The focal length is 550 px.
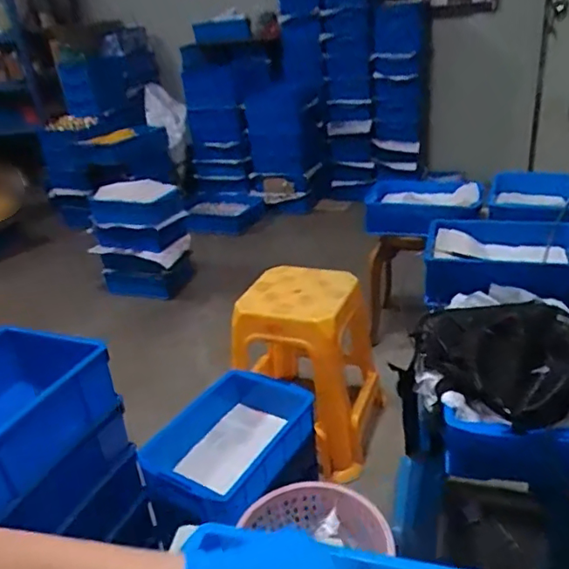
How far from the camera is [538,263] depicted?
1238 millimetres

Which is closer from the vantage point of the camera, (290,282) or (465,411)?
(465,411)

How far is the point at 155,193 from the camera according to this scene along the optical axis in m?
2.376

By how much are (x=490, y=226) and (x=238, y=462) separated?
2.798 feet

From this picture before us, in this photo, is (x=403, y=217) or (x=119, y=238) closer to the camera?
(x=403, y=217)

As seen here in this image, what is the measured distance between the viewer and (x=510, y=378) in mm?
767

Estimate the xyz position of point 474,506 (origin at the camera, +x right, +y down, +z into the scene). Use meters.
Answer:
(0.439, 0.514, 1.262)

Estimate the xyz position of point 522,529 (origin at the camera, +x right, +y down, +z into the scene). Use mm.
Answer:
(527, 543, 1209)

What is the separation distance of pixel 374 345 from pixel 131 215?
1.226 m

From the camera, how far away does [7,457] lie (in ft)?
3.154

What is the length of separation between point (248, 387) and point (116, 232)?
1353 mm

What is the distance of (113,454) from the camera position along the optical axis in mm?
1036

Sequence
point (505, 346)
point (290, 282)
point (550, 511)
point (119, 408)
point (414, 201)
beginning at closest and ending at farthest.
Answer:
point (505, 346) → point (119, 408) → point (550, 511) → point (290, 282) → point (414, 201)

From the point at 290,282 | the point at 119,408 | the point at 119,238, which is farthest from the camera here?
the point at 119,238

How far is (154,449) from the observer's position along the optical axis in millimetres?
1197

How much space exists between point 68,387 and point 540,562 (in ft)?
3.369

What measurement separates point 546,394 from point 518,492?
2.027 ft

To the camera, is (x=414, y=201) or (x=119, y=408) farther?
(x=414, y=201)

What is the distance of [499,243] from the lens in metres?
1.376

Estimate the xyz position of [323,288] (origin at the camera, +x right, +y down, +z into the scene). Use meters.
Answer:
(0.102, 0.010, 1.438)

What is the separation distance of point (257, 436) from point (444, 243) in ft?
2.221

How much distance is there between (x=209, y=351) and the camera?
1.975 m

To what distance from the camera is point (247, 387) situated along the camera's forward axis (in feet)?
4.424
